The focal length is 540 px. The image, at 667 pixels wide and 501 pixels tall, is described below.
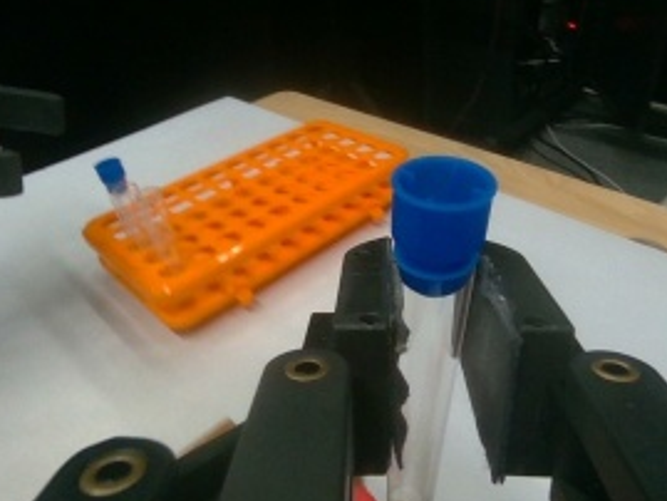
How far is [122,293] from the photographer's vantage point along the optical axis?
16.59 inches

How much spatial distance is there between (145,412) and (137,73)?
114.7cm

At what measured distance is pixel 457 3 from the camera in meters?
1.48

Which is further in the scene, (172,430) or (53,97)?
(53,97)

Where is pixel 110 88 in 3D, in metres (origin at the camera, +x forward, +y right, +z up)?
(1.251, -0.497, 0.364)

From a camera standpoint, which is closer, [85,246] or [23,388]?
[23,388]

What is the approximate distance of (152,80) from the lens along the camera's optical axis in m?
1.33

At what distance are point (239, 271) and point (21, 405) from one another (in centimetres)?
15.5

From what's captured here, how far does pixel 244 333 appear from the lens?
372 mm

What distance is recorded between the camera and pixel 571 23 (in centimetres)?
193.7

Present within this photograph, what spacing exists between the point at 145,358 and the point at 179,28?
1.19 metres

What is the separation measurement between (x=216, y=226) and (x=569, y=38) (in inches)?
77.15

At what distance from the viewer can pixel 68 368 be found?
1.195ft

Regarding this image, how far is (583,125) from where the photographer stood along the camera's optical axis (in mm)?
1962

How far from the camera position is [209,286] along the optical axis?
378mm

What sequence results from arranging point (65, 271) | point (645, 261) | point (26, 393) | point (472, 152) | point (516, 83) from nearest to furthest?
1. point (26, 393)
2. point (645, 261)
3. point (65, 271)
4. point (472, 152)
5. point (516, 83)

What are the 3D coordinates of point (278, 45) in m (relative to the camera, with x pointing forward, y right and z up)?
(1.663, -0.163, 0.623)
